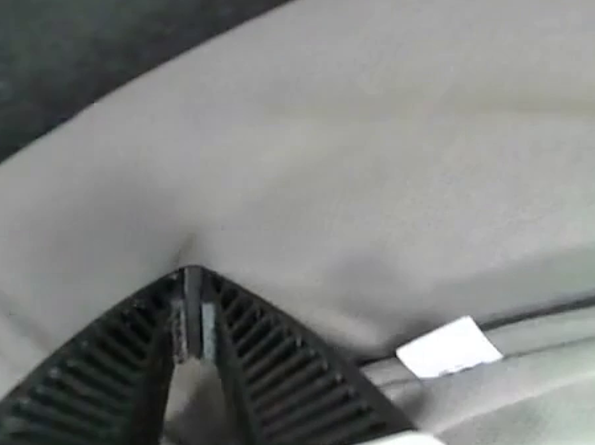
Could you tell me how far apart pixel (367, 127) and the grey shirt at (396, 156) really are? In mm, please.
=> 10 millimeters
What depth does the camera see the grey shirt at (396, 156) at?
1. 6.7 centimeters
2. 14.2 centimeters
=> 2
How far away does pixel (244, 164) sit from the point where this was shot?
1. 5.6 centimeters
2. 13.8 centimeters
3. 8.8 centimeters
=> 2
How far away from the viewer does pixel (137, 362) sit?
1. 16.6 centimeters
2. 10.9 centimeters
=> 2
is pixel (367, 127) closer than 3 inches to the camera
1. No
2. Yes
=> 1
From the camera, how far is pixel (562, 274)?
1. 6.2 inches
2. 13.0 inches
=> 1
